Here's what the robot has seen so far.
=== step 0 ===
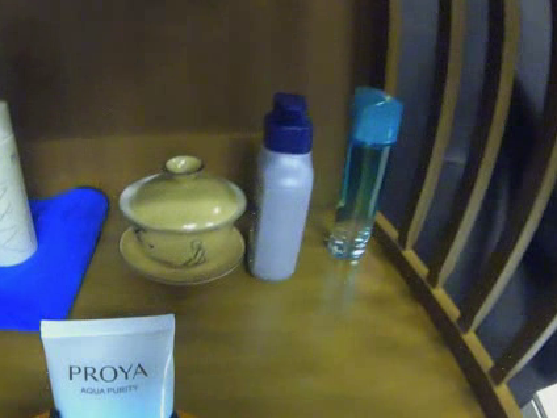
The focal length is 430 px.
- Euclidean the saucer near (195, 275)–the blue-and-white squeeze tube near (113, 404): 16.8cm
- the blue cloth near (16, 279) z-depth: 23.5cm
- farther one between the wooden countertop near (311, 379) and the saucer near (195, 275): the saucer
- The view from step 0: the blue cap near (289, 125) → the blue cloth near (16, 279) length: 20.6cm
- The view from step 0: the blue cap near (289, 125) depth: 25.3cm
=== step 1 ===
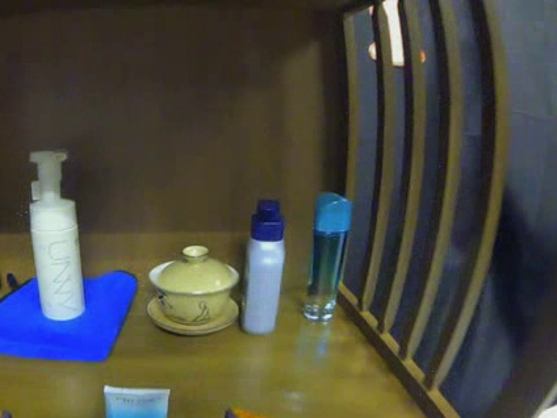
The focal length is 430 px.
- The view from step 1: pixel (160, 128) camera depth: 44.6cm
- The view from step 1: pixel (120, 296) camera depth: 41.1cm
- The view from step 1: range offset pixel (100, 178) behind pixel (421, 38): 14.1cm
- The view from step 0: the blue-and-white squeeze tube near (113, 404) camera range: 11.1cm
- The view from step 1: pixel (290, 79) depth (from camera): 46.8cm
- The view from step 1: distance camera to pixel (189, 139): 45.8cm
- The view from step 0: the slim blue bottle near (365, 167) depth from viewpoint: 30.4cm
